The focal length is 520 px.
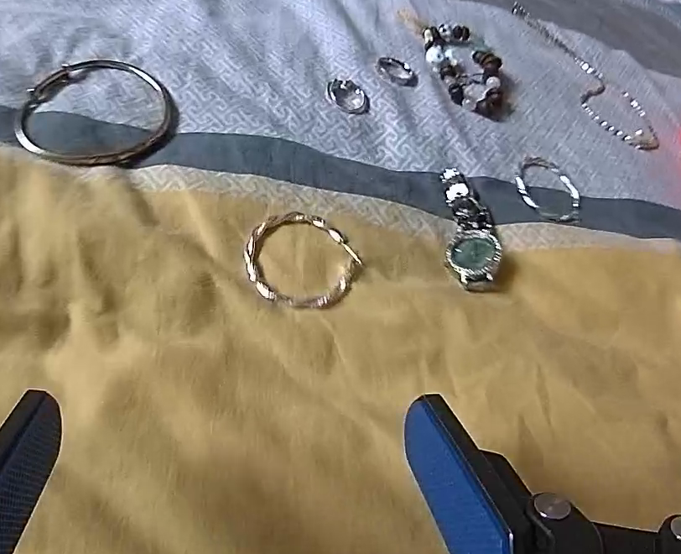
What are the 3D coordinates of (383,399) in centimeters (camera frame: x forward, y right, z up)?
(16.6, 1.5, -4.0)

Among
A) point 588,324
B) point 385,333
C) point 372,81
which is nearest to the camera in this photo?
point 385,333

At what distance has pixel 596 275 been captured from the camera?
0.223 m

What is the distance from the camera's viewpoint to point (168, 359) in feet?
0.507

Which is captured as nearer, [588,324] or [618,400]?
[618,400]

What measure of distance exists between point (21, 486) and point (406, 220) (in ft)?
0.565

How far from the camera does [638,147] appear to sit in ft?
0.957

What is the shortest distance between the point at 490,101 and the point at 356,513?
0.712 feet

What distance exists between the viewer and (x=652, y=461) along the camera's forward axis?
172mm

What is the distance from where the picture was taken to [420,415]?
114 mm

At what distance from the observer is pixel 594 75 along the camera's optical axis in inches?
13.06

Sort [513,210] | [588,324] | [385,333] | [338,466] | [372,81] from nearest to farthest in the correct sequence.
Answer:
[338,466]
[385,333]
[588,324]
[513,210]
[372,81]

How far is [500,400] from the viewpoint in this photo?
17.2 centimetres

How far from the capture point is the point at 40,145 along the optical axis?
18.2 cm

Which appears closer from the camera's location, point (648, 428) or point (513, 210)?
point (648, 428)

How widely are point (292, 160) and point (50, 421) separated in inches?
5.87

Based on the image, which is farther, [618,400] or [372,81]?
[372,81]

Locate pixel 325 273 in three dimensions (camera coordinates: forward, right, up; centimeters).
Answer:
(18.8, -0.5, 0.1)

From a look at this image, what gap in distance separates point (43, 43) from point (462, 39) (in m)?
0.246

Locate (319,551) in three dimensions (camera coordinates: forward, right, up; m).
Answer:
(0.138, -0.003, -0.081)

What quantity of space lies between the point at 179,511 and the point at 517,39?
0.347 m

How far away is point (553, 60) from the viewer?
0.323m

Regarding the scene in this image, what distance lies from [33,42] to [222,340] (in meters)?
0.192
